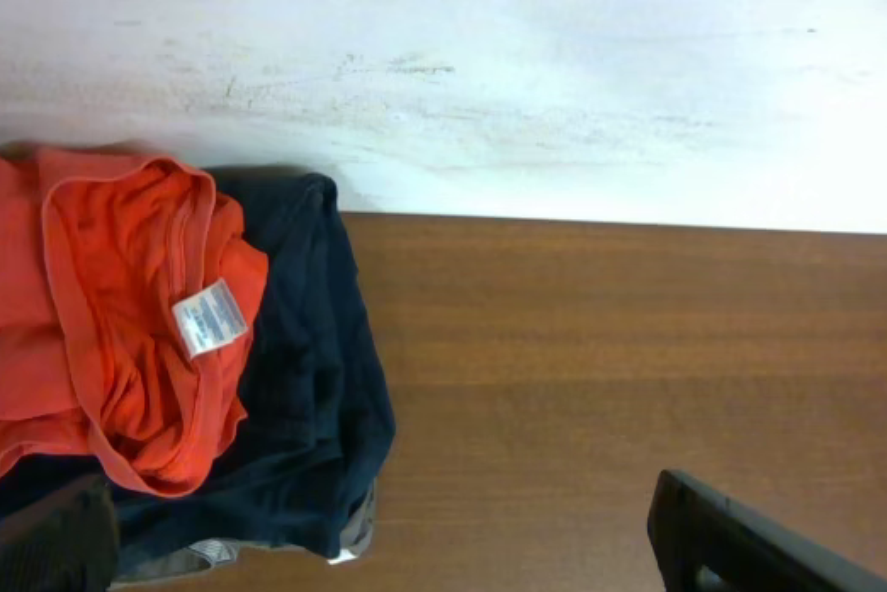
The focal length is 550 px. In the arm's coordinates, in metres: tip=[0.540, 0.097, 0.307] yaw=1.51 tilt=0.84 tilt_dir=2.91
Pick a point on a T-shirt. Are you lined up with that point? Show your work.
T-shirt: pixel (65, 324)
Spot straight below the gripper: (308, 516)
Gap right in the image ≈ -0.135 m
Gap up in the image ≈ 0.093 m
Image right, in the arm's axes = (cos(yaw), sin(yaw)) = (cos(1.51), sin(1.51)) = (0.061, 0.998)
Image up, in the arm's axes = (-sin(yaw), cos(yaw)) = (-0.998, 0.061)
Move = gap right · image right + gap up · image up = -0.135 · (0.061, 0.998) + 0.093 · (-0.998, 0.061) = (-0.101, -0.129) m
New position = tip + move = (0.540, 0.097) + (-0.101, -0.129) = (0.439, -0.032) m
Length of the move = √((-0.101)² + (-0.129)²) = 0.164 m
Lined up (within 0.02 m)? 0.164 ≥ 0.02, so no
